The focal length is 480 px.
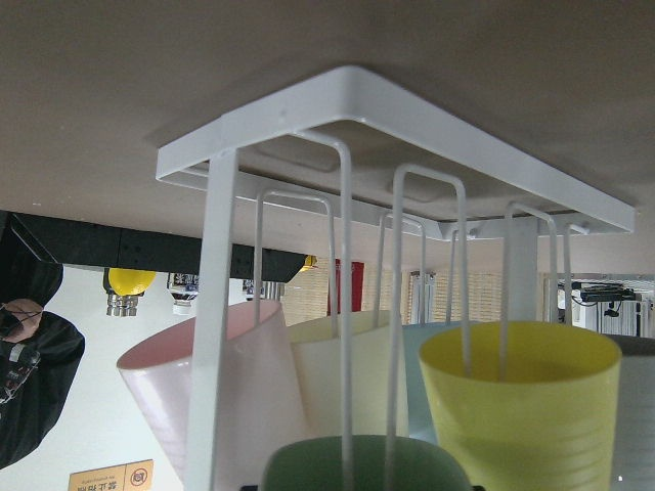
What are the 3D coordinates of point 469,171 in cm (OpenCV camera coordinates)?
(6.6, -3.6, 22.1)

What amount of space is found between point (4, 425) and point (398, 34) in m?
1.68

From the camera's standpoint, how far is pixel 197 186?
0.760ft

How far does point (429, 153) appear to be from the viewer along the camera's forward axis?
0.20 m

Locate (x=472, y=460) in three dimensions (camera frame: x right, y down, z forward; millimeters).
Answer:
(54, 80, 180)

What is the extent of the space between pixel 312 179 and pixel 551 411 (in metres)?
0.16

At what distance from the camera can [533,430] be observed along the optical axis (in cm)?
16.2

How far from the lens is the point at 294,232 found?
48.6 cm

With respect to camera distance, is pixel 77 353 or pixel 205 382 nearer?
pixel 205 382

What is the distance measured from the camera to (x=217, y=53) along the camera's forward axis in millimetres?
124

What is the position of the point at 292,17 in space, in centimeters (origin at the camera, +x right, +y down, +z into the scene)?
(-0.8, -5.1, 10.6)

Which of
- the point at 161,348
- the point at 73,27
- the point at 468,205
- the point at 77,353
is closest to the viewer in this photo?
the point at 73,27

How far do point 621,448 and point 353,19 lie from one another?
0.21m

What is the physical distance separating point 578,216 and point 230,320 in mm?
218

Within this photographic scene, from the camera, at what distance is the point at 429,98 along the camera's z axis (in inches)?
5.63

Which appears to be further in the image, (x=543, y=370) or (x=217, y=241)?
(x=543, y=370)

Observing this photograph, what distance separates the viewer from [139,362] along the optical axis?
0.652 feet

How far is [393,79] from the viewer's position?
0.432 ft

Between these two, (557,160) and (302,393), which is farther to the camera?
(302,393)

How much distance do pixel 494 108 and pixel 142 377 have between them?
159 millimetres

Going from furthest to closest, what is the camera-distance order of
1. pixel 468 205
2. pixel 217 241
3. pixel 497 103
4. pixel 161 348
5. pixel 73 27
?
pixel 468 205 > pixel 161 348 > pixel 217 241 > pixel 497 103 > pixel 73 27

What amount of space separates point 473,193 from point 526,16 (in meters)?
0.17

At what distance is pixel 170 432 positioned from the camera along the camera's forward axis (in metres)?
0.19
